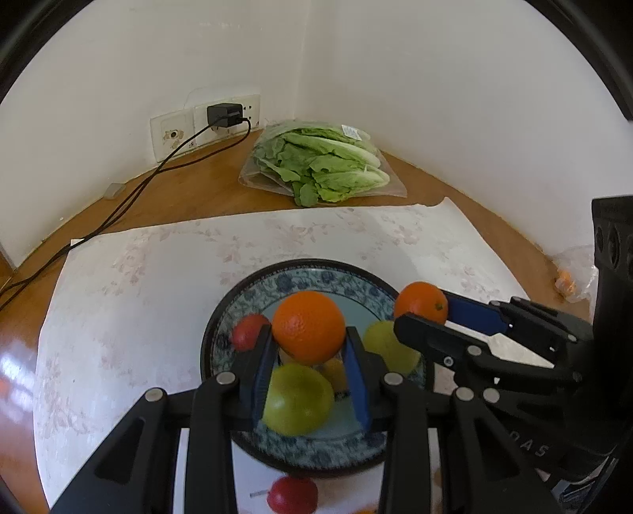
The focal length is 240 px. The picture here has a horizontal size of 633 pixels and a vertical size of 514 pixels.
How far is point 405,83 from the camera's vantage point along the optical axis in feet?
1.279

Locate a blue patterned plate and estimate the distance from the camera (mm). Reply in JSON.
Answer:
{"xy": [316, 278], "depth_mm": 217}

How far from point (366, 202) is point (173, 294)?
0.285 m

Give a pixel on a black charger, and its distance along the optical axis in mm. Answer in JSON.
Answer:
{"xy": [223, 115], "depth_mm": 353}

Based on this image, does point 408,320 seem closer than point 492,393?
No

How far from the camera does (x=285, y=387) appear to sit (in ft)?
0.394

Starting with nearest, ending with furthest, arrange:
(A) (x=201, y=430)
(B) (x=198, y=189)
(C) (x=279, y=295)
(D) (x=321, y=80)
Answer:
1. (A) (x=201, y=430)
2. (C) (x=279, y=295)
3. (B) (x=198, y=189)
4. (D) (x=321, y=80)

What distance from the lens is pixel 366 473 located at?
4.76 inches

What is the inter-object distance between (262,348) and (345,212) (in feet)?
0.820

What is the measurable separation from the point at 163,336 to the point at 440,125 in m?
0.604

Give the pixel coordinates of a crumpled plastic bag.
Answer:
(573, 276)

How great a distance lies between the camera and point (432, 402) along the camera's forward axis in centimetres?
6.8

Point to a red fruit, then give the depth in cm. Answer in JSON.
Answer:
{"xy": [247, 332], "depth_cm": 15.2}

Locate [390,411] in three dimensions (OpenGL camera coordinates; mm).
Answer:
(27, -46, -66)

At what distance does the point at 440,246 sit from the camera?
0.964ft

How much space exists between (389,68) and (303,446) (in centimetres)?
65.2

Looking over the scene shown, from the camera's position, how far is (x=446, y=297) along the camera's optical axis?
0.138 m

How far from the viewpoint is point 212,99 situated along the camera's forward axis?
0.366 meters

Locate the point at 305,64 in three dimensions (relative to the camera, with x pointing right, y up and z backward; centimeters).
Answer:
(-0.5, 54.2, -47.3)

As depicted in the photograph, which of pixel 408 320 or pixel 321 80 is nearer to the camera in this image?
pixel 408 320

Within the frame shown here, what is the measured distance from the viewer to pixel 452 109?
0.369m
